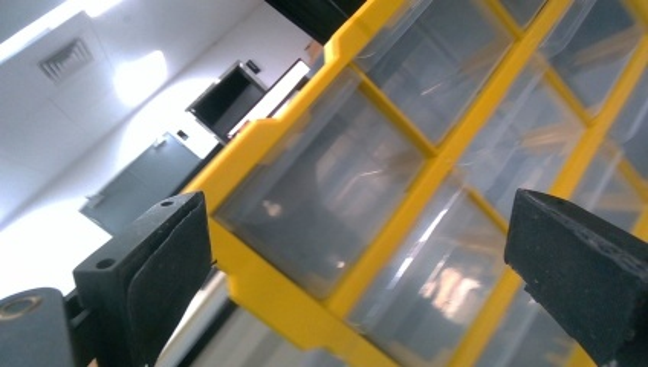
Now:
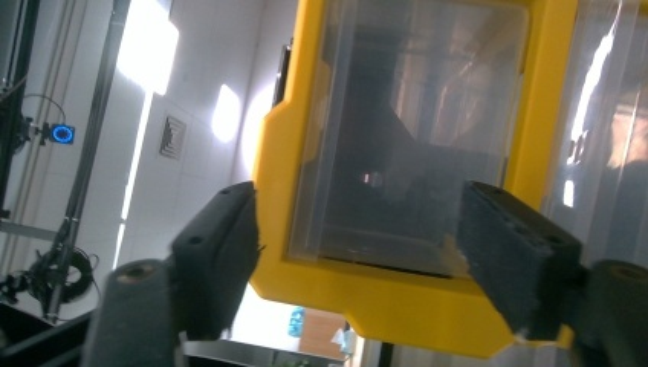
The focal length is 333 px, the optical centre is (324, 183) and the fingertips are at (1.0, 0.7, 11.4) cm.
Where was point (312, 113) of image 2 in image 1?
[287, 138]
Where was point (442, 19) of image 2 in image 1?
[375, 130]
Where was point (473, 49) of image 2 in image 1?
[387, 163]
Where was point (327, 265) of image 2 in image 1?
[238, 237]
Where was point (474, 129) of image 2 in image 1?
[358, 215]
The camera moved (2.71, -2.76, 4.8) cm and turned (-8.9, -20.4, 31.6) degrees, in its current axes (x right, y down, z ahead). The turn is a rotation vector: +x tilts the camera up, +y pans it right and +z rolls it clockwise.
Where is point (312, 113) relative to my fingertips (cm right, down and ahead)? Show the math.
Match in image 1: (287, 138)
Lens distortion: small
Corrected for the turn = (287, 138) rotated by (8.9, 20.4, -31.6) degrees = (368, 80)
Parallax in x = 368 − 312 = 56 px
Pixels from centre = 368 − 324 = 44 px
Depth = (focal length × move right − pixels from centre × move ahead) / parallax = (333 × 2.71 − 44 × 4.8) / 56 = (902.43 − 211.2) / 56 = 691.23 / 56 = 12.3 cm
Right of the camera = (x − centre x) × depth / focal length = (312 − 324) × 12.3 / 333 = -0.4 cm
Down from the camera = (y − centre y) × depth / focal length = (113 − 183) × 12.3 / 333 = -2.6 cm
Offset = (right, down, depth) − fingertips = (-0.4, -2.6, 12.3) − (1.0, 0.7, 11.4) = (-1.4, -3.3, 0.9) cm
Between the fingers? no
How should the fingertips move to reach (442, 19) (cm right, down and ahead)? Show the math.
Match in image 1: (375, 130)
Lens distortion: small, but the shift is too small to rely on once the turn is undone
Depth ≈ 13.1 cm
Right of the camera = (x − centre x) × depth / focal length = (442 − 324) × 13.1 / 333 = 4.6 cm
Down from the camera = (y − centre y) × depth / focal length = (19 − 183) × 13.1 / 333 = -6.5 cm
Offset = (right, down, depth) − fingertips = (4.6, -6.5, 13.1) − (1.0, 0.7, 11.4) = (3.6, -7.2, 1.7) cm
Between the fingers? no
